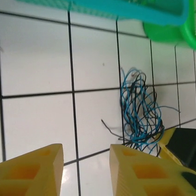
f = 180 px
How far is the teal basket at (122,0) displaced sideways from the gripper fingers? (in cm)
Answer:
Should be 3.6 cm right.
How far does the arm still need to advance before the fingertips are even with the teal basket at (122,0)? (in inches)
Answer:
5.2 in or so.
